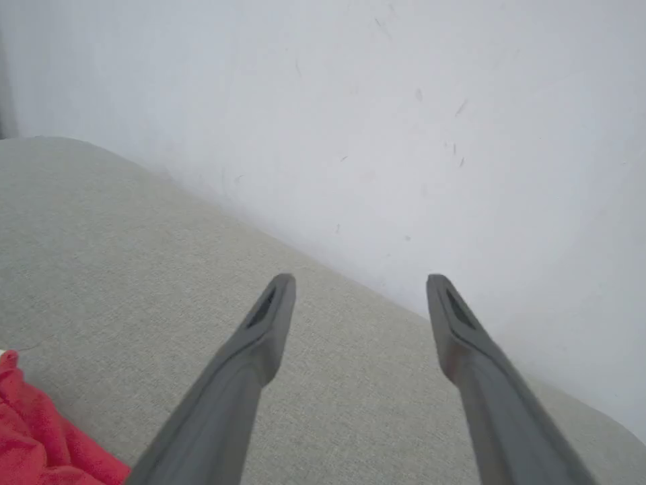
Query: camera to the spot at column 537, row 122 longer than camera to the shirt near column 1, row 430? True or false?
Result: True
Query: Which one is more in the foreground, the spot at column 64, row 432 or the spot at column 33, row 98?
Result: The spot at column 64, row 432, it seems.
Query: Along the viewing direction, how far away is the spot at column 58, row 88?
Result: That's 93.0 cm.
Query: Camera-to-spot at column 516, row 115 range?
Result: 43.1 cm or so.
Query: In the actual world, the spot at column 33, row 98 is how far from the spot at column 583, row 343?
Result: Somewhere around 142.2 cm.
